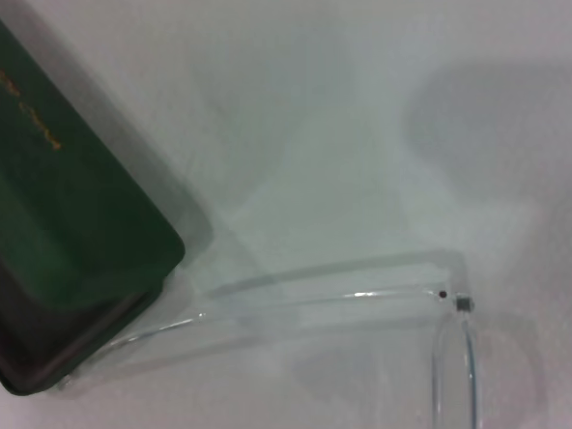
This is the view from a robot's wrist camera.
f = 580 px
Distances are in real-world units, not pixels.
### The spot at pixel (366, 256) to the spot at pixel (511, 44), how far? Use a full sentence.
The 3D distance between the spot at pixel (366, 256) and the spot at pixel (511, 44) comes to 10.3 cm.

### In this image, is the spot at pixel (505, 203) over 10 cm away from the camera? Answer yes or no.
Yes.

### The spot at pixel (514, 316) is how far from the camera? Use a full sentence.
The depth of the spot at pixel (514, 316) is 21.1 cm.

